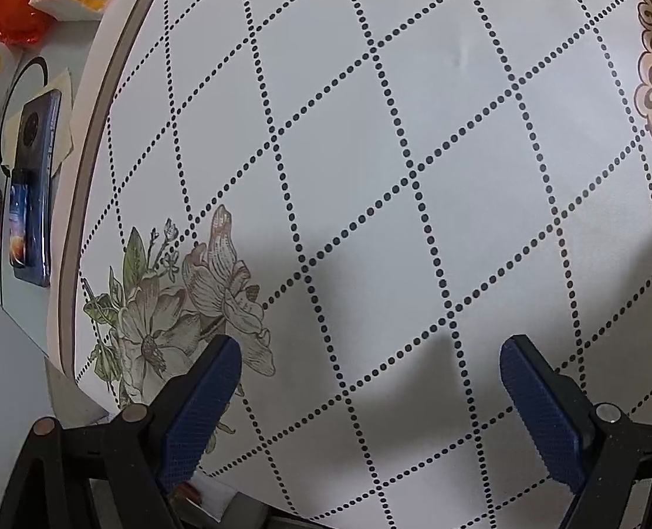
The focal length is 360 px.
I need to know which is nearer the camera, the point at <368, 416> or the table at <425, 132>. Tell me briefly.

I'd say the table at <425, 132>.

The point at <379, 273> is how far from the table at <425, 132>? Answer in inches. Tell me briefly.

I get 2.6 in.

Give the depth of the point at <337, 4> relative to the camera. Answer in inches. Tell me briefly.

The depth is 5.9 in.

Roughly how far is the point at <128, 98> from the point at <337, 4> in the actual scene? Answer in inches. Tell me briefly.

roughly 5.7 in

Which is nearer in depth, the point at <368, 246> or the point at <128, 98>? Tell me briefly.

The point at <368, 246>, it seems.

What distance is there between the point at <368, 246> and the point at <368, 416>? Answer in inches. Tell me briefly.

roughly 3.3 in

